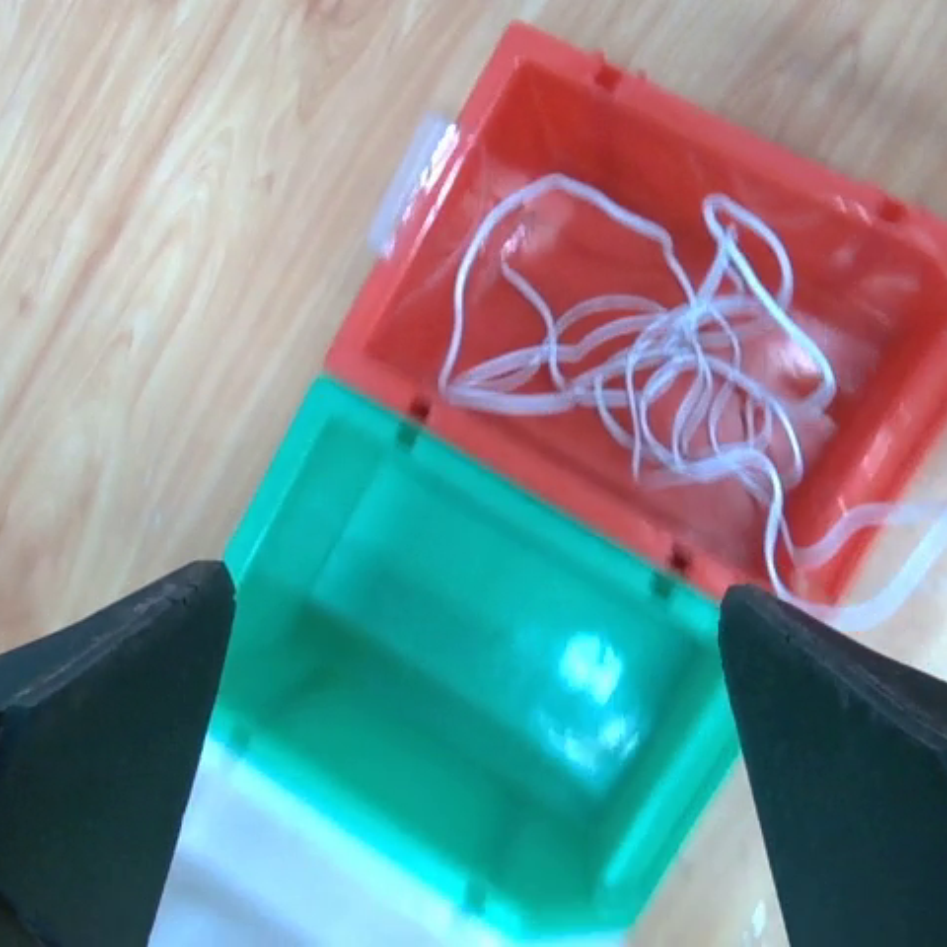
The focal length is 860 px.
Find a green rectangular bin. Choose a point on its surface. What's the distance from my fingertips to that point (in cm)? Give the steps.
Where the fingertips would meet: at (472, 588), depth ≈ 14.9 cm
Green rectangular bin: at (470, 695), depth ≈ 33.7 cm
Forward = object depth - fingertip depth = 33.7 - 14.9 = 18.8 cm
Right of the fingertips ≈ -0.2 cm
Down from the fingertips ≈ 6.6 cm
Total distance = √(forward² + right² + down²) = √(18.8² + (-0.2)² + 6.6²) = 19.9 cm
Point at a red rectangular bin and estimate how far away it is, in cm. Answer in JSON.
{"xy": [894, 304], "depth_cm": 27.2}
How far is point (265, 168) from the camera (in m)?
0.349
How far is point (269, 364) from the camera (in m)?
0.352
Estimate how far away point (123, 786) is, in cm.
10.6
